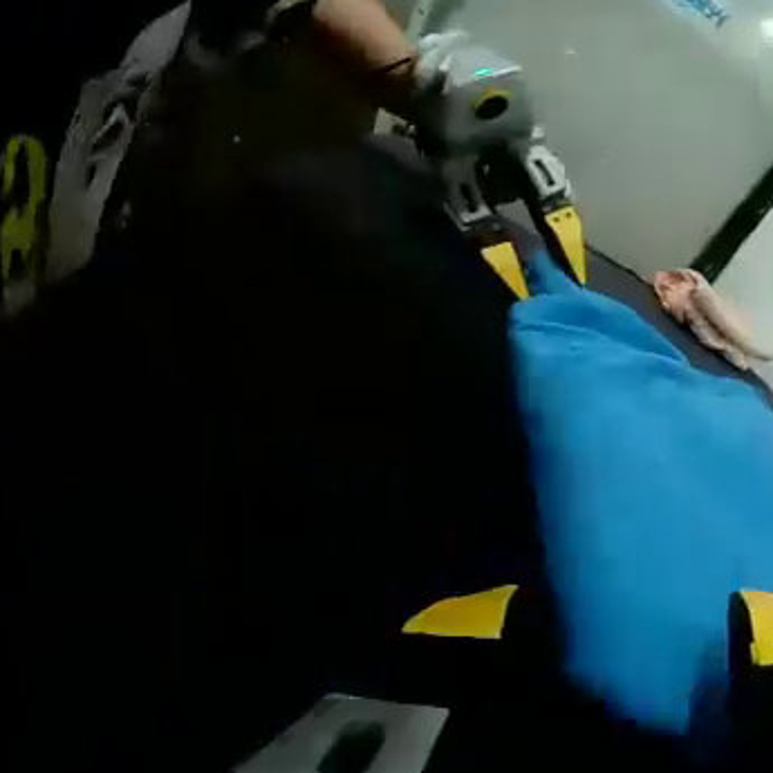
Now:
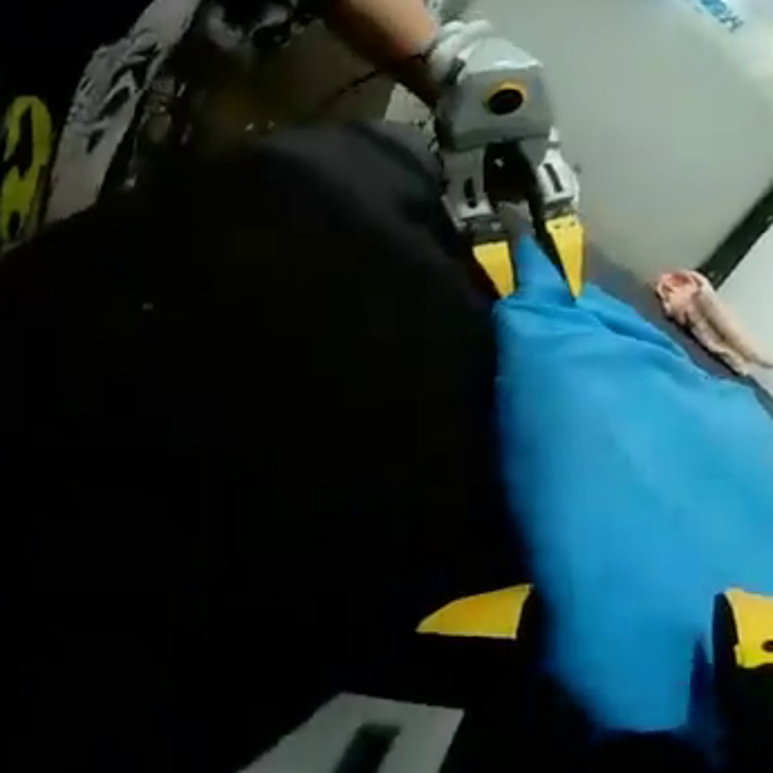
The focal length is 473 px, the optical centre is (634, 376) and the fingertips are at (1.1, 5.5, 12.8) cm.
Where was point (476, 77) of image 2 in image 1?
[461, 87]
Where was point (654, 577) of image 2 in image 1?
[666, 576]
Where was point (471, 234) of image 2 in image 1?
[477, 236]
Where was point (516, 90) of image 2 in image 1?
[501, 96]
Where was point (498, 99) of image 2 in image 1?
[485, 106]
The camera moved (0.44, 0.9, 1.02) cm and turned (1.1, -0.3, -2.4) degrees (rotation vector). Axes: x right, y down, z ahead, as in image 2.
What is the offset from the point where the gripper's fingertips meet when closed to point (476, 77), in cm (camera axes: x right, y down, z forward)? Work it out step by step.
In image 1: (461, 87)
Lens distortion: too large to triangulate
Depth ~ 22.3 cm
Right of the camera ~ -9.2 cm
Down from the camera ~ -17.4 cm
Offset = (right, down, depth) - fingertips = (-9.2, -17.4, 22.3) - (1.1, 5.5, 12.8) = (-10.3, -22.9, 9.5) cm
Between the fingers? no
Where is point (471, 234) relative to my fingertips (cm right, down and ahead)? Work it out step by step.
In image 1: (477, 236)
Lens distortion: too large to triangulate
Depth ~ 27.3 cm
Right of the camera ~ -10.2 cm
Down from the camera ~ -8.9 cm
Offset = (right, down, depth) - fingertips = (-10.2, -8.9, 27.3) - (1.1, 5.5, 12.8) = (-11.3, -14.4, 14.5) cm
Between the fingers? no
